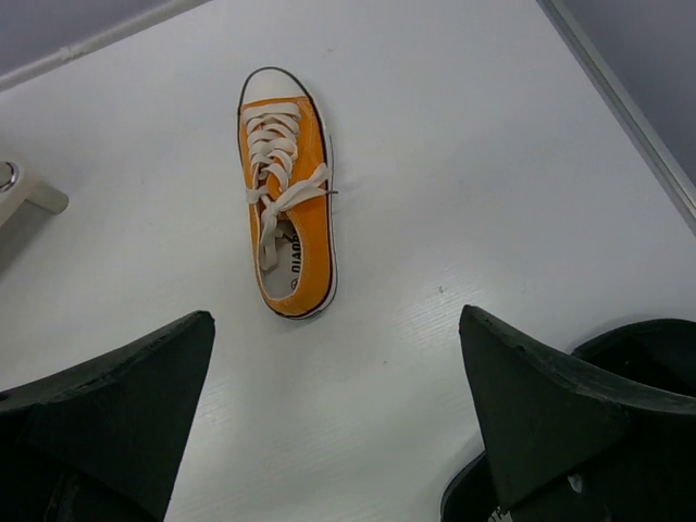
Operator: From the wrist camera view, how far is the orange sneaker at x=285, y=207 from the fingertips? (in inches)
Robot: Around 8.2 in.
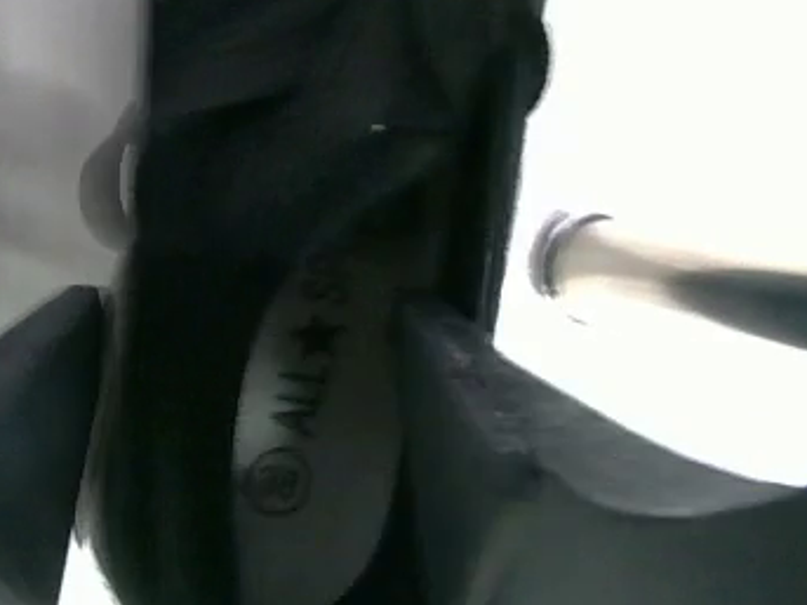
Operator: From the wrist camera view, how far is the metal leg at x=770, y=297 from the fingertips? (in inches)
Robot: Around 3.6 in.
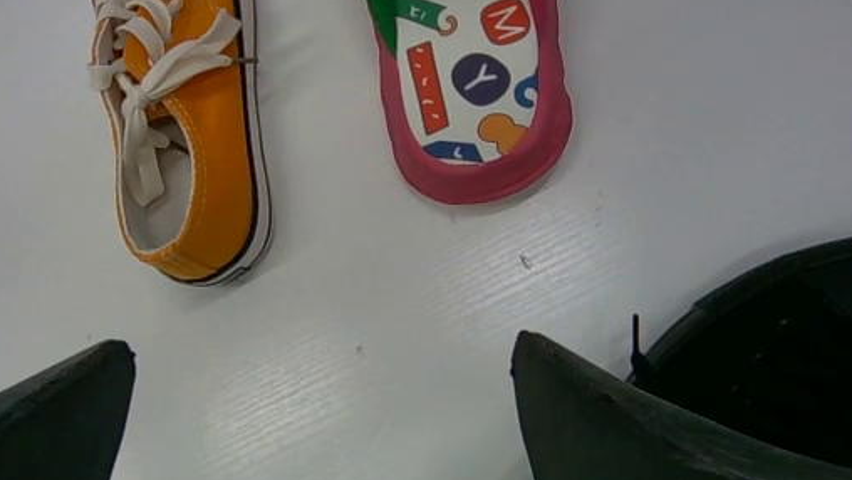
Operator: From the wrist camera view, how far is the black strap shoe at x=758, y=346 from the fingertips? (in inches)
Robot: Around 7.9 in.
